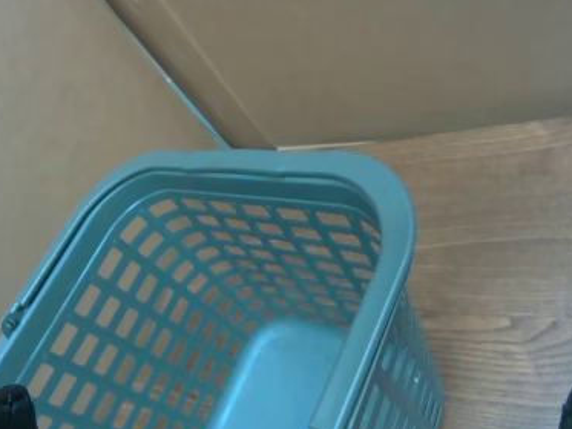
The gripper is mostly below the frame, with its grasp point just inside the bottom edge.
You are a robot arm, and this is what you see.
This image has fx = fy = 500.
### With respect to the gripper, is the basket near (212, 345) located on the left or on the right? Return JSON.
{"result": "left"}

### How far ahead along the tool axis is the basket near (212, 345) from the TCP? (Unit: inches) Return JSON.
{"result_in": 13.9}

